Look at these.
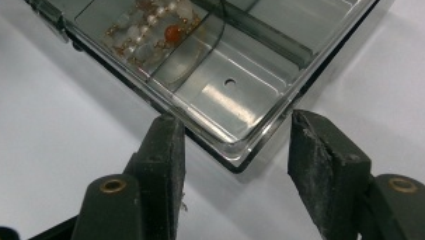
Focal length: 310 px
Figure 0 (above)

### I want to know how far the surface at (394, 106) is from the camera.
About 14.0 centimetres.

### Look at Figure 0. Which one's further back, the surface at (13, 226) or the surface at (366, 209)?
The surface at (13, 226).

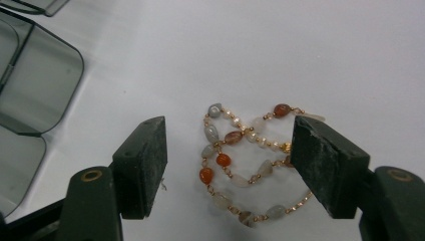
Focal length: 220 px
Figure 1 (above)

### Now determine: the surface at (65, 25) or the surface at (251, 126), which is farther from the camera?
The surface at (65, 25).

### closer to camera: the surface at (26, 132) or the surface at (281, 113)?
The surface at (281, 113).

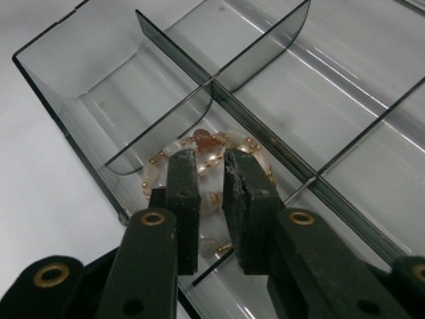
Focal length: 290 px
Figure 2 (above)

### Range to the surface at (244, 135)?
About 13.5 centimetres.

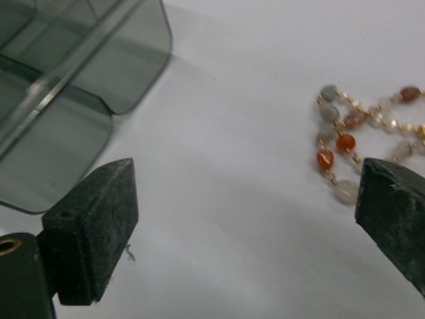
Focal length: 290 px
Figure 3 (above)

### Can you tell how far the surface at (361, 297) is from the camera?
About 11.0 centimetres.

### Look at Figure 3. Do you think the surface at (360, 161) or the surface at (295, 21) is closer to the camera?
The surface at (360, 161).

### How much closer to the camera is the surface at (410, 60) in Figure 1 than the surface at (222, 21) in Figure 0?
4.6 centimetres.

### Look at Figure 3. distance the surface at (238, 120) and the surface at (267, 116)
About 1.6 centimetres.

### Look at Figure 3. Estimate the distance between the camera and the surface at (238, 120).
About 15.9 centimetres.

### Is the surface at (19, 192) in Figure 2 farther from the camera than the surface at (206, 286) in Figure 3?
Yes.

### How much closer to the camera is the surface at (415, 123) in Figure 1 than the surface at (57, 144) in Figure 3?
5.2 centimetres.

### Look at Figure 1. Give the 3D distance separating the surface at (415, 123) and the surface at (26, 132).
About 24.5 centimetres.

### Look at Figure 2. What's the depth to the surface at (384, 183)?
About 12.6 centimetres.

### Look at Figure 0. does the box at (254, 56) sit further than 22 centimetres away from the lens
No.

